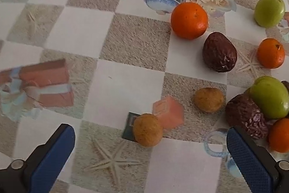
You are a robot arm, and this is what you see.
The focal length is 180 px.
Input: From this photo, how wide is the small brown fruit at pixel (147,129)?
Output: 2.3 cm
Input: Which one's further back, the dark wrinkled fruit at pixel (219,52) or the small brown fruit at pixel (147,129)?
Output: The dark wrinkled fruit
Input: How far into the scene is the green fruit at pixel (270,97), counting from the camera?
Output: 14.6 cm
